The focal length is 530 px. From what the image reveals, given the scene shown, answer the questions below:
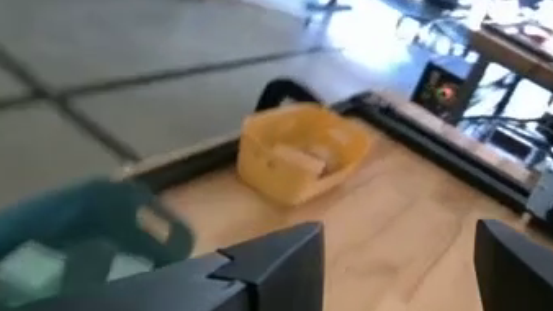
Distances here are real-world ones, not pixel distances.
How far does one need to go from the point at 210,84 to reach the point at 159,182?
229.9cm

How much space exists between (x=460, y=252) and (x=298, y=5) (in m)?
4.055

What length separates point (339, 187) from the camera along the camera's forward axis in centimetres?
64.5

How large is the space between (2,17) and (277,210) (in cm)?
257.2

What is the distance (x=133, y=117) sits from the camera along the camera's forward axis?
7.522 feet

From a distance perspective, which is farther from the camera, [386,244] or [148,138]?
[148,138]

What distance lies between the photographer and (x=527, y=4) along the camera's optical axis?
12.670 ft

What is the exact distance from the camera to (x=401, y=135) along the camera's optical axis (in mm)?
817

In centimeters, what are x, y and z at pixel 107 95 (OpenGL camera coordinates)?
(-70.7, 25.4, -237.0)

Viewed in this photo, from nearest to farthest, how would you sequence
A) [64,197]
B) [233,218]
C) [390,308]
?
[64,197] → [390,308] → [233,218]

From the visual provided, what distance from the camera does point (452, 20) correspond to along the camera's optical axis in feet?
13.885

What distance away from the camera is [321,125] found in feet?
2.205

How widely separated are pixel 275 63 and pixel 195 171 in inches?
111.09

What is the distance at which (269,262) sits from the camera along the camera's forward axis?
7.9 centimetres

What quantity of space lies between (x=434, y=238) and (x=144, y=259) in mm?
344

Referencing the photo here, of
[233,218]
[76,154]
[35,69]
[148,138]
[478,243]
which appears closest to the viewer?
[478,243]

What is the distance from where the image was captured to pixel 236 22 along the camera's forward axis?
12.228ft

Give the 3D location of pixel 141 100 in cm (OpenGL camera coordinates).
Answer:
(-58.1, 24.1, -243.2)

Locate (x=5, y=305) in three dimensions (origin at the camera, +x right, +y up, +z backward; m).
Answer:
(-0.173, -0.097, -0.370)

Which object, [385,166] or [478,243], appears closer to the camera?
[478,243]

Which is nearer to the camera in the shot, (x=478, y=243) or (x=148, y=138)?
(x=478, y=243)

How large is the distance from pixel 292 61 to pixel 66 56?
54.77 inches

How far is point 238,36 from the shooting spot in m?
3.483
